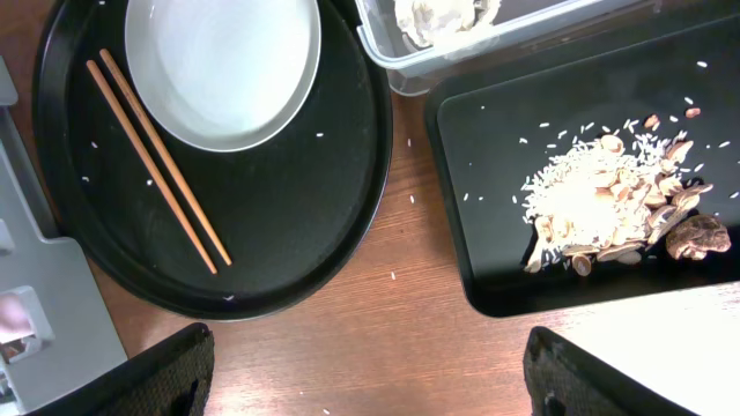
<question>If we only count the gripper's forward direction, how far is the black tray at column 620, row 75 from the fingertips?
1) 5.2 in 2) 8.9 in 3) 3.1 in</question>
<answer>2) 8.9 in</answer>
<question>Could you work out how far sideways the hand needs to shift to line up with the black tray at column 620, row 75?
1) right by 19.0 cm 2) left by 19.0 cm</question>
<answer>1) right by 19.0 cm</answer>
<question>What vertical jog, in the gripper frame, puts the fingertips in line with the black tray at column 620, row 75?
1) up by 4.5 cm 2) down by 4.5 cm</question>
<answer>1) up by 4.5 cm</answer>
